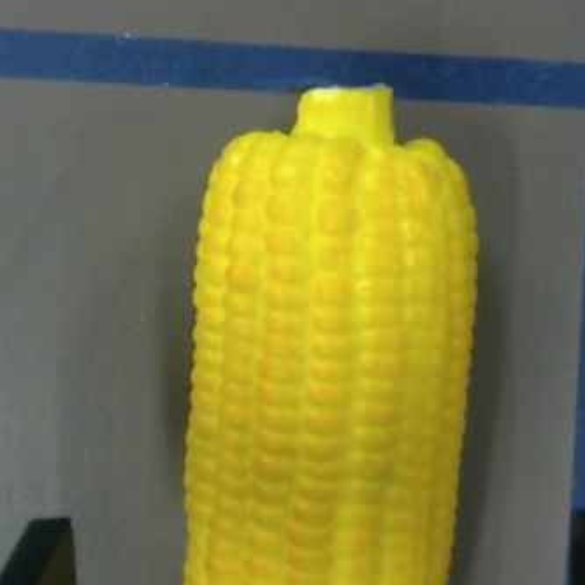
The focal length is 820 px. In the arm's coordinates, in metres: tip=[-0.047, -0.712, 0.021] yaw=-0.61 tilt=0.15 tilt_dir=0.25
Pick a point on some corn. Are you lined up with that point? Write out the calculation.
Corn: pixel (336, 267)
Going straight down, the gripper lands at: (317, 533)
Error right in the image ≈ 0.000 m
Error up in the image ≈ 0.054 m
Image right, in the arm's axes = (cos(yaw), sin(yaw)) = (cos(-0.61), sin(-0.61)) = (0.820, -0.573)
Image up, in the arm's axes = (-sin(yaw), cos(yaw)) = (0.573, 0.820)
Move = error right * image right + error up * image up = 0.000 * (0.820, -0.573) + 0.054 * (0.573, 0.820) = (0.031, 0.044) m
Target = tip + move = (-0.047, -0.712) + (0.031, 0.044) = (-0.016, -0.668) m
Distance to move = sqrt(0.031^2 + 0.044^2) = 0.054 m
Lined up (within 0.02 m)? 0.054 >= 0.02, so no
